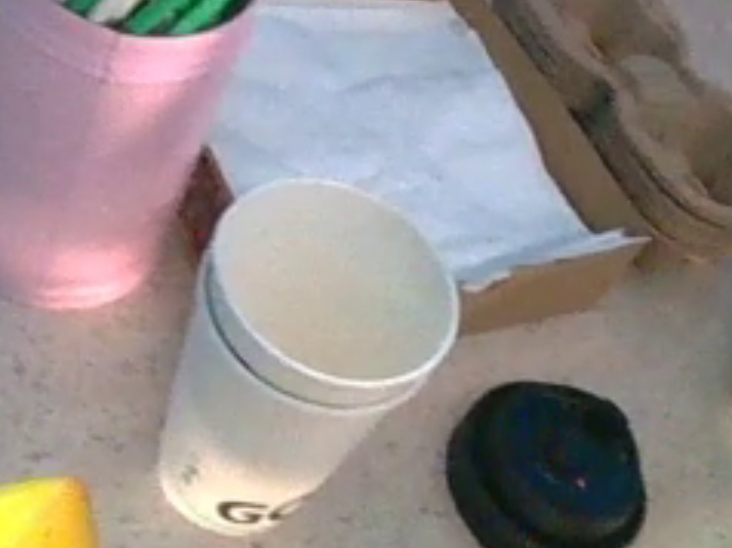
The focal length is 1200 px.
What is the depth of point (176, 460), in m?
0.444
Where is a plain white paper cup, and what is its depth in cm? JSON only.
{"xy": [333, 300], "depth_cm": 45.5}
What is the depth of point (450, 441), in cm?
52.9
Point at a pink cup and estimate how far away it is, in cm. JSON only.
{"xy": [81, 121], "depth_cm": 43.3}
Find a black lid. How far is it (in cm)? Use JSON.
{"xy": [545, 484], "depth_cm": 49.8}
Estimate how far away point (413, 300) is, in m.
0.430
